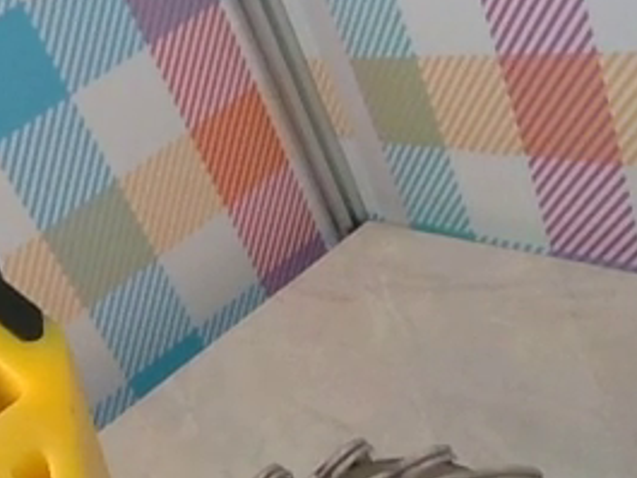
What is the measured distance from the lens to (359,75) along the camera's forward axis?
2.904ft

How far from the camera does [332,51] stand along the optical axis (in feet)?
2.936

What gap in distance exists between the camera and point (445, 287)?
0.814m

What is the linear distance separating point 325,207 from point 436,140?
183 millimetres

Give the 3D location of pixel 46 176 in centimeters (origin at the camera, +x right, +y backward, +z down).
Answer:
(-23.9, -81.6, -5.5)

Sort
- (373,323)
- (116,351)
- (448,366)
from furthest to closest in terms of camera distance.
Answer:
(116,351) > (373,323) > (448,366)

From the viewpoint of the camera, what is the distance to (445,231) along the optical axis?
0.918 metres

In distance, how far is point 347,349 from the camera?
2.567ft

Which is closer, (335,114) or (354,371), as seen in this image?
(354,371)

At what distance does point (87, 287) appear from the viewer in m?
0.855

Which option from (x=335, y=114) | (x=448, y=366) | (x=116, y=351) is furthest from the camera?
(x=335, y=114)

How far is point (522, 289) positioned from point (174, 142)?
1.133 ft

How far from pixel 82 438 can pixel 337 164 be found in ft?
2.868

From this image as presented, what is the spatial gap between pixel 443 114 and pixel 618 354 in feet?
0.871

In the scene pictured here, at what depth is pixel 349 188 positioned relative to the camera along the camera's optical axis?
0.990 m

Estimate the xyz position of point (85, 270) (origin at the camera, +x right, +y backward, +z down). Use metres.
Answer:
(-0.214, -0.851, 0.029)

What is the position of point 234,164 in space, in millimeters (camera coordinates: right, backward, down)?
(-84, -938, -72)

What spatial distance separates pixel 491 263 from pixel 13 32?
17.48 inches

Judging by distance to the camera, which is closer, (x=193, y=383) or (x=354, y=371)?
(x=354, y=371)

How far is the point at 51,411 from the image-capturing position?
0.366 ft

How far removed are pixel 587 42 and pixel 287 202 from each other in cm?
38.2

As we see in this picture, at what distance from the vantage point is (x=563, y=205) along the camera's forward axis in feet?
2.564

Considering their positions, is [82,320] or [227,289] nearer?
[82,320]
